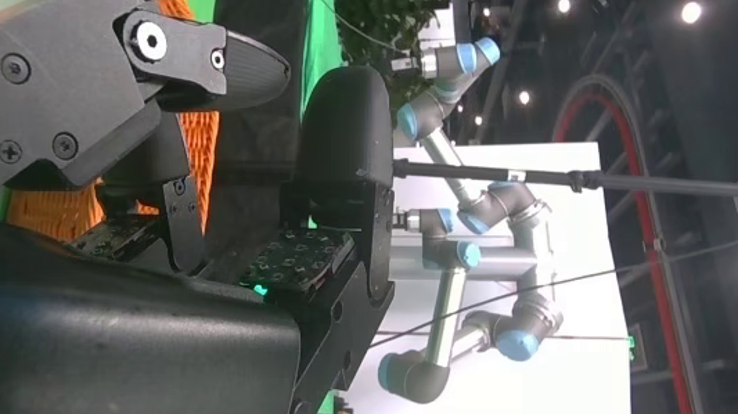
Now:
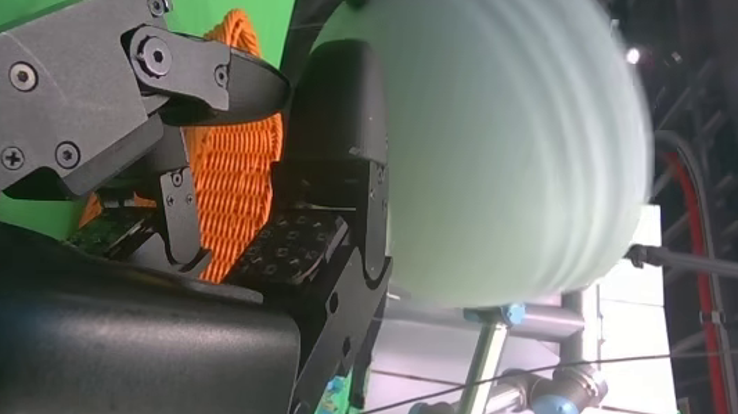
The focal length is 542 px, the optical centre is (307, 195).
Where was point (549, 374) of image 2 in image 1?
[508, 311]
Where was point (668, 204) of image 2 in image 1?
[606, 143]
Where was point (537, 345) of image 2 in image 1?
[495, 285]
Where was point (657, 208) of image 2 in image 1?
[595, 144]
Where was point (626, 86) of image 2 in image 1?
moved
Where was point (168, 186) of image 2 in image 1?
moved
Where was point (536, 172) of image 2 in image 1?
moved
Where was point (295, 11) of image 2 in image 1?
out of view
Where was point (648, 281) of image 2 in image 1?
[593, 215]
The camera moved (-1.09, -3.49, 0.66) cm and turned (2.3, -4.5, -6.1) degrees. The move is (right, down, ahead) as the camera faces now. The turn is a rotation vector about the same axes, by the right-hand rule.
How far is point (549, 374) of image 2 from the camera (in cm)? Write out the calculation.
Match in image 1: (508, 311)
Lens distortion: small
With the camera's turn undone = (508, 311) rotated by (-2.3, 4.5, 6.1) degrees = (545, 362)
Parallax in y = 362 − 374 = -12 px
Pixels from centre = 362 − 195 = 167 px
Depth = (focal length × move down − pixels from centre × move ahead) / parallax = (542 × (-3.49) − 167 × 0.66) / (-12) = (-1891.58 − 110.22) / (-12) = -2001.8 / (-12) = 166.8 cm
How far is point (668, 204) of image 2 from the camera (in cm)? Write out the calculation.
Match in image 1: (606, 143)
Lens distortion: small
With the camera's turn undone = (606, 143) rotated by (-2.3, 4.5, 6.1) degrees = (666, 199)
Parallax in y = 199 − 204 = -5 px, too small to triangulate
Depth ≈ 472.5 cm
